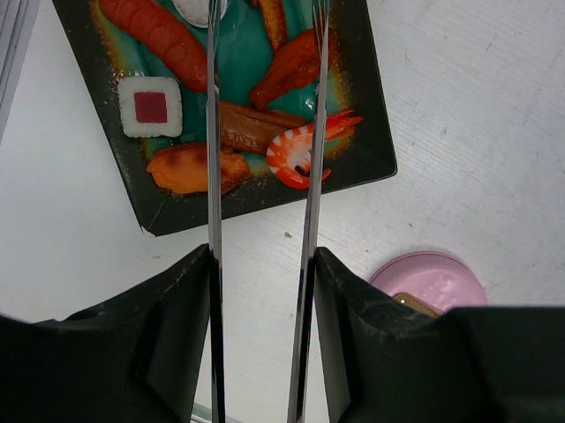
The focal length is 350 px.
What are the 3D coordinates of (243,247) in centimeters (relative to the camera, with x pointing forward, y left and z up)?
(31.0, 2.9, -2.9)

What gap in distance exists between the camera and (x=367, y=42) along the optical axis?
235mm

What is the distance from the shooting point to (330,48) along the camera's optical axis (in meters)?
0.243

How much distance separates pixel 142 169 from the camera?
0.270 m

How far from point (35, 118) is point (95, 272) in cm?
14.2

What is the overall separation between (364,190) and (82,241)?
255mm

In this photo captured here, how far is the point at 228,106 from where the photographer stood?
25.1cm

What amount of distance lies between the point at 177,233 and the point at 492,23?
30.0 cm

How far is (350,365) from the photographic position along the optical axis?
7.3 cm

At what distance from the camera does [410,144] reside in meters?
0.281

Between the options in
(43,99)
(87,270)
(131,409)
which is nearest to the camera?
(131,409)

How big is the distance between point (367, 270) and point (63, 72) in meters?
0.303

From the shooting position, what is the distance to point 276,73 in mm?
239

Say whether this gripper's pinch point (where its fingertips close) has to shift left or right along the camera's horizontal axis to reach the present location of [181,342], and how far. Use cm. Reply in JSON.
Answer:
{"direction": "left", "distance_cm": 2.2}

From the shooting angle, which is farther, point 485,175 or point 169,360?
point 485,175

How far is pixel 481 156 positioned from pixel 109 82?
29.7 centimetres

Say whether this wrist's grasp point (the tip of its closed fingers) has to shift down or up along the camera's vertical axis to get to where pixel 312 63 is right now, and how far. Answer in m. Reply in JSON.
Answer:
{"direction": "up", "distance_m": 0.117}

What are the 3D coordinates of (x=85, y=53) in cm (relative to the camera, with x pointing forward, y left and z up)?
(24.6, 13.7, 11.6)

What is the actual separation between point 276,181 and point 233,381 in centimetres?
21.6

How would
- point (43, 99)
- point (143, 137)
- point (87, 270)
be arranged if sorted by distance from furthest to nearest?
point (87, 270) → point (43, 99) → point (143, 137)

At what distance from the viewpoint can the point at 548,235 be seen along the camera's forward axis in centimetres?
29.9

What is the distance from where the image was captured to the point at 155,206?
0.277 metres

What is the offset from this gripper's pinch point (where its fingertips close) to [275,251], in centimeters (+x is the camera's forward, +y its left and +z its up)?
(16.1, -0.5, -1.6)

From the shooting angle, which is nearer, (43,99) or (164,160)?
(164,160)

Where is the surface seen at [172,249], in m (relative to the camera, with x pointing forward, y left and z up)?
(0.312, 0.093, -0.032)

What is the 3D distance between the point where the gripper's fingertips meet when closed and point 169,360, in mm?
68

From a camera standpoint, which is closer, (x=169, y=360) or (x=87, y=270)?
(x=169, y=360)
